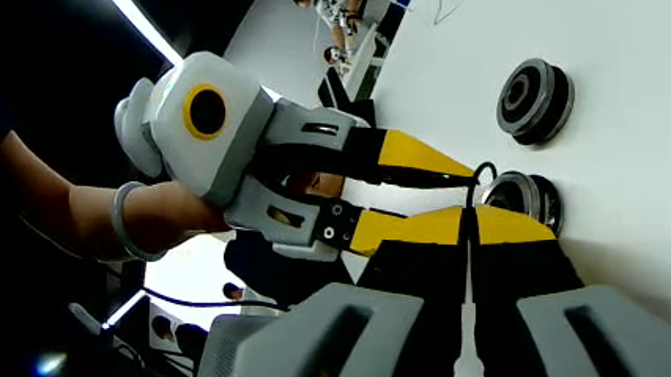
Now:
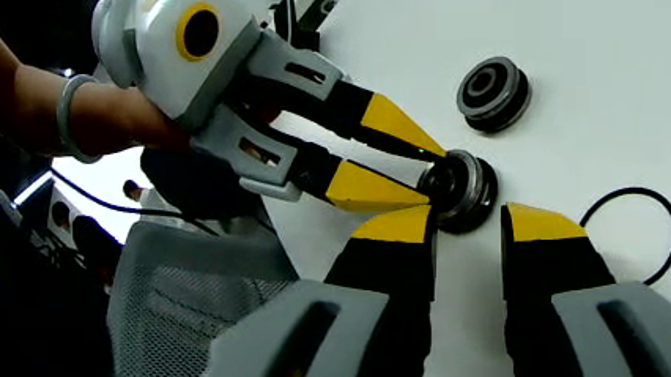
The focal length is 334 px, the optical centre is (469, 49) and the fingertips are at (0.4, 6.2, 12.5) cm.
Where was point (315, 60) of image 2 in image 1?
[329, 115]
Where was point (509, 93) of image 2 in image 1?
[546, 94]
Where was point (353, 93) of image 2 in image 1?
[367, 135]
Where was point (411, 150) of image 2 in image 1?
[437, 178]
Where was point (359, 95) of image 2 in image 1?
[373, 135]
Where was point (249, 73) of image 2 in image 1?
[269, 142]
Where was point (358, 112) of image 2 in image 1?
[375, 153]
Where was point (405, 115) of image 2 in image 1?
[425, 145]
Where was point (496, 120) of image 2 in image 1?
[542, 128]
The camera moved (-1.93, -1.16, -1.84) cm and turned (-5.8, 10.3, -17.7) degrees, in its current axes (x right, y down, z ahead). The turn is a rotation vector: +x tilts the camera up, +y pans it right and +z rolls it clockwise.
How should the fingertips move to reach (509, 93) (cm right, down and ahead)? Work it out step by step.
Same point in image 1: (546, 94)
Lens distortion: small
Without the rotation = (546, 94) rotated by (5.8, -10.3, 17.7) degrees = (473, 71)
Shift in x = 473 - 509 = -36 px
Pixels from centre = 473 - 469 = 4 px
Depth = (focal length * move right - pixels from centre * move ahead) / shift = (334 * (-1.93) - 4 * (-1.84)) / (-36) = (-644.62 - (-7.36)) / (-36) = -637.26 / (-36) = 17.7 cm
Right of the camera = (x - centre x) * depth / focal length = (509 - 469) * 17.7 / 334 = 2.1 cm
Down from the camera = (y - centre y) * depth / focal length = (93 - 49) * 17.7 / 334 = 2.3 cm
From the fingertips = (right, down, depth) - fingertips = (2.1, 2.3, 17.7) - (0.4, 6.2, 12.5) = (1.7, -3.9, 5.2) cm
If I closed now, would that point be between the fingertips? no
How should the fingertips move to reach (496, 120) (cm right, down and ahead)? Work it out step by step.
Same point in image 1: (542, 128)
Lens distortion: small
Without the rotation = (542, 128) rotated by (5.8, -10.3, 17.7) degrees = (460, 101)
Shift in x = 460 - 496 = -36 px
Pixels from centre = 460 - 469 = -9 px
Depth = (focal length * move right - pixels from centre * move ahead) / shift = (334 * (-1.93) - (-9) * (-1.84)) / (-36) = (-644.62 - 16.56) / (-36) = -661.18 / (-36) = 18.4 cm
Right of the camera = (x - centre x) * depth / focal length = (496 - 469) * 18.4 / 334 = 1.5 cm
Down from the camera = (y - centre y) * depth / focal length = (120 - 49) * 18.4 / 334 = 3.9 cm
From the fingertips = (right, down, depth) - fingertips = (1.5, 3.9, 18.4) - (0.4, 6.2, 12.5) = (1.1, -2.3, 5.9) cm
If I closed now, would that point be between the fingertips? no
